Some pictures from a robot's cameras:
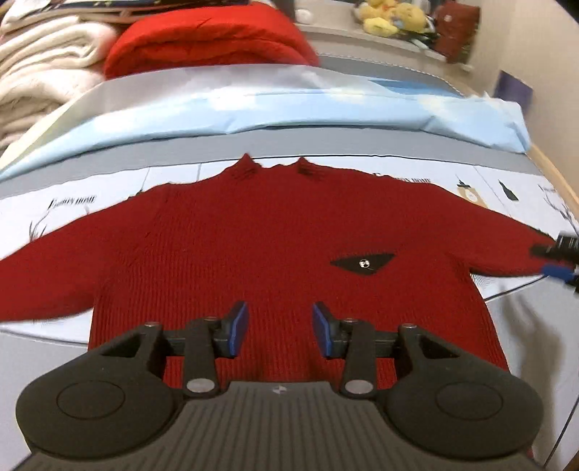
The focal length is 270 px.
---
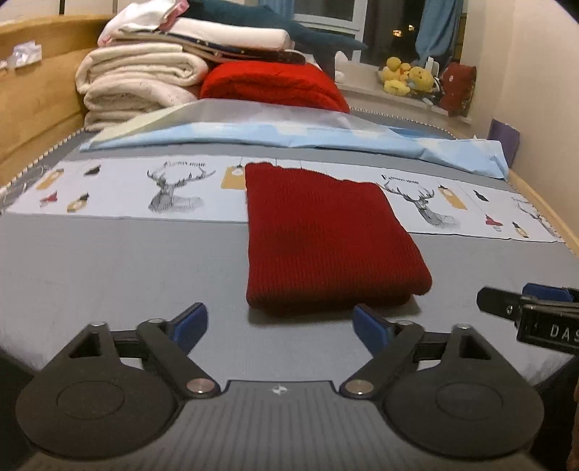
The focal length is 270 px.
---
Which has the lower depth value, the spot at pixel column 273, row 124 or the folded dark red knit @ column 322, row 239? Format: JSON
{"value": "folded dark red knit @ column 322, row 239"}
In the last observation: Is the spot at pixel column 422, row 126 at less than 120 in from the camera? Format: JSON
{"value": true}
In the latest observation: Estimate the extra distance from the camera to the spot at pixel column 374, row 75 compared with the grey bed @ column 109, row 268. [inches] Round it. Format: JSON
{"value_in": 59}
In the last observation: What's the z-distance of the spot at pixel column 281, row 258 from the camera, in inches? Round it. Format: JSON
{"value_in": 14}
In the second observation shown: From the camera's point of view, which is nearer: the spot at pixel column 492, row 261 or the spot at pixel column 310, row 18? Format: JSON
{"value": "spot at pixel column 492, row 261"}
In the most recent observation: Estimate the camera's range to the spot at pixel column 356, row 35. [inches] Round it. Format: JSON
{"value_in": 69}
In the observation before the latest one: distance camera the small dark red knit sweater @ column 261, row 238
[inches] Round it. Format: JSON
{"value_in": 13}
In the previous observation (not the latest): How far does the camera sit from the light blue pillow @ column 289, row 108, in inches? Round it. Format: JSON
{"value_in": 22}
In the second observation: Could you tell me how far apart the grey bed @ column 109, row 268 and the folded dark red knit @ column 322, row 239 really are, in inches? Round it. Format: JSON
{"value_in": 14}
